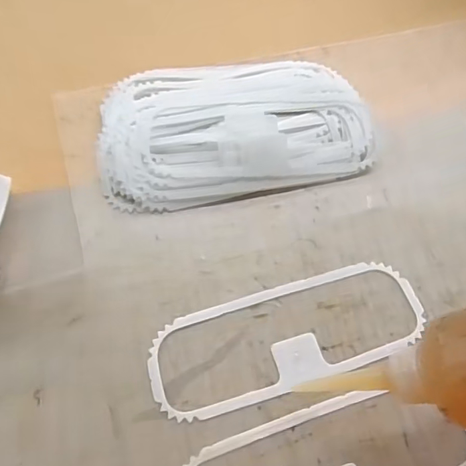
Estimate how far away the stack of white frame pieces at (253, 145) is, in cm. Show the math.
Opposite edges: (97, 160), (367, 108)
Physical size ≈ 22.4 cm
Size in pixels = √((367 - 97)² + (160 - 108)²) = 275 px
Focal length ≈ 460 px
Distance from the camera = focal length × physical size / size in pixels = 460 × 22.4 / 275 = 37.5 cm
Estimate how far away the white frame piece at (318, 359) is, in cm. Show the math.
Opposite edges: (151, 382), (417, 297)
Physical size ≈ 19.2 cm
Size in pixels = √((417 - 151)² + (382 - 297)²) = 279 px
Distance from the camera = focal length × physical size / size in pixels = 460 × 19.2 / 279 = 31.7 cm
